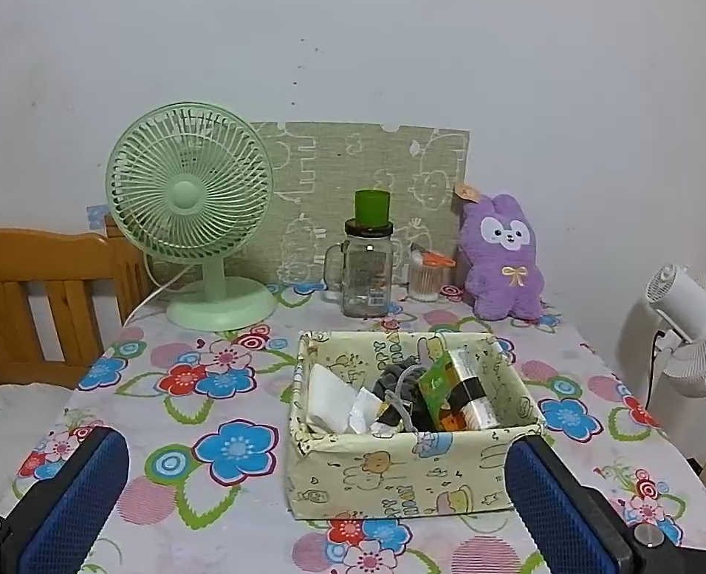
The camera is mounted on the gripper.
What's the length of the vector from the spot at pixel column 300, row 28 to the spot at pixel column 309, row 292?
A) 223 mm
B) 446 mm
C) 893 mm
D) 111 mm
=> B
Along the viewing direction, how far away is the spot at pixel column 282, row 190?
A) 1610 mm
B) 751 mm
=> B
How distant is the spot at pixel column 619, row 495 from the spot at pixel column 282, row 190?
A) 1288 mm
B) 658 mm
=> B
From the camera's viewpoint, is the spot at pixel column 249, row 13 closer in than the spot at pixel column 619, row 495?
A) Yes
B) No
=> B
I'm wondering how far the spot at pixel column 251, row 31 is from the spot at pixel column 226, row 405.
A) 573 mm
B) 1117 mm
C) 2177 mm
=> A
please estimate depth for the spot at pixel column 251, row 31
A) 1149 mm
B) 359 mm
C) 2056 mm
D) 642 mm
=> D
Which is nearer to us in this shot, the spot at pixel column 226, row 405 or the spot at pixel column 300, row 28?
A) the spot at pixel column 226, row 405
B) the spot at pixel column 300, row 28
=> A
